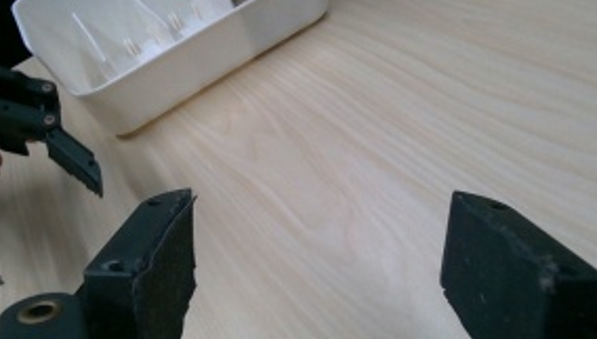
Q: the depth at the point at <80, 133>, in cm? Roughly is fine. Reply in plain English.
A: Roughly 38 cm.
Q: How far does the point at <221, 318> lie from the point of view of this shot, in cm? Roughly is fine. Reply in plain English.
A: That's 22 cm.
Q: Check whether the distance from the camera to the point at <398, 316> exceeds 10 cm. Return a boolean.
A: true
